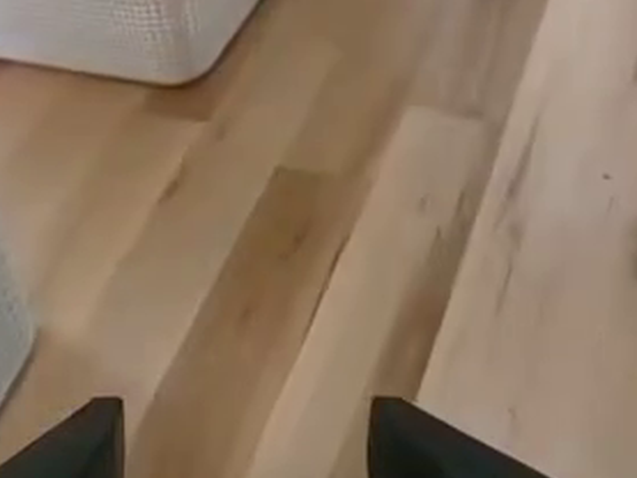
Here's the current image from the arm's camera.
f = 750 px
Could you work out the distance between the spot at pixel (81, 332) and the spot at pixel (198, 74)?
Options: 3 inches | 6 inches | 13 inches | 27 inches
Answer: 6 inches
quick check: the spot at pixel (166, 228) or the spot at pixel (412, 90) closer to cam?
Options: the spot at pixel (412, 90) | the spot at pixel (166, 228)
Answer: the spot at pixel (166, 228)
What distance is the spot at pixel (81, 332) from the camera at?
Options: 11 inches | 21 inches
Answer: 11 inches
I'd like the distance from the camera to the spot at pixel (509, 93).
Options: 4 inches | 14 inches | 7 inches
Answer: 14 inches
From where this photo was taken, how far away is the spot at pixel (396, 274)?
Options: 4 inches | 6 inches | 12 inches
Answer: 12 inches
